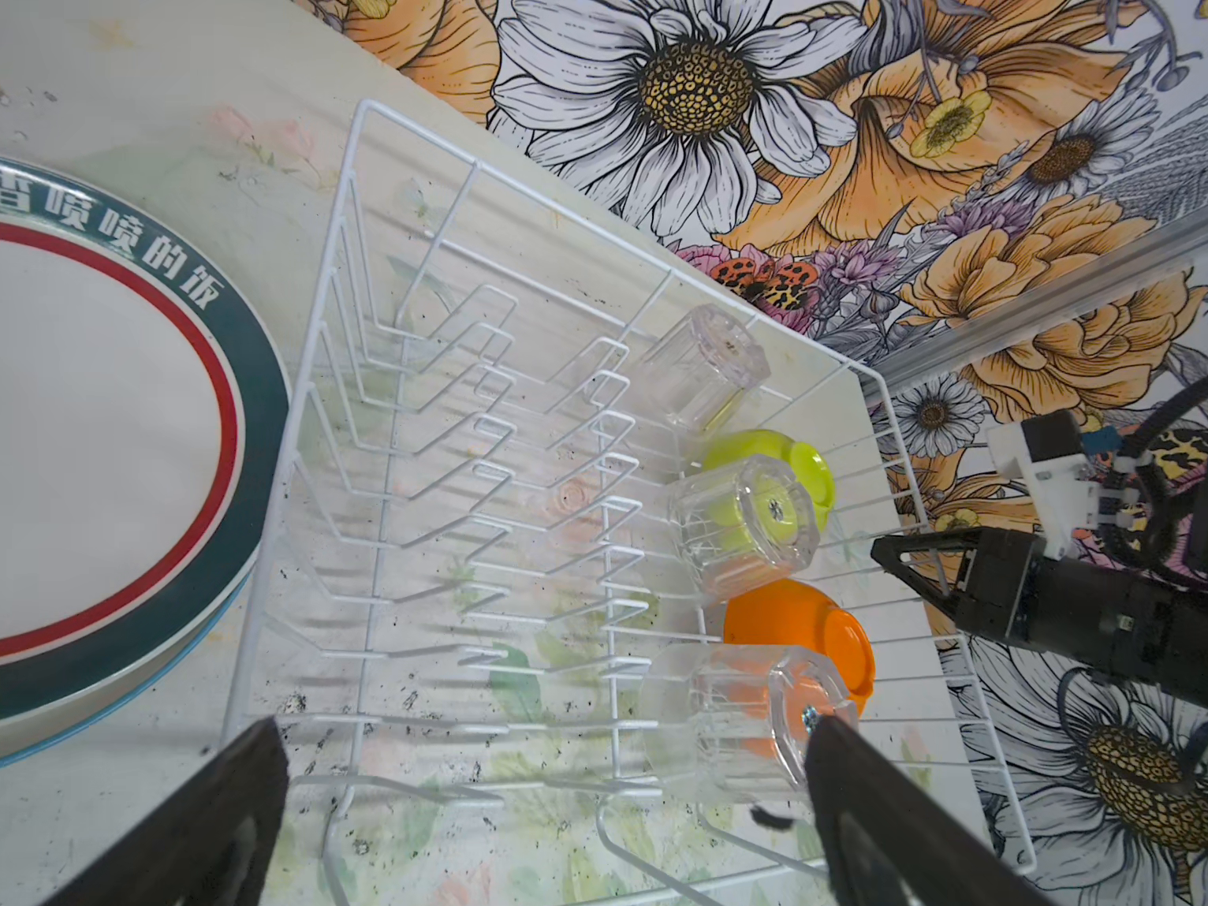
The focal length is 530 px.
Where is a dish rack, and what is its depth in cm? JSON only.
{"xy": [471, 593], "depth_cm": 32.0}
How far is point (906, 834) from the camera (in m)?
0.072
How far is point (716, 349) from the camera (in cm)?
36.9
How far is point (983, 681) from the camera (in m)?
0.675
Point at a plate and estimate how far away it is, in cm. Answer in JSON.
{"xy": [50, 396], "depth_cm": 21.8}
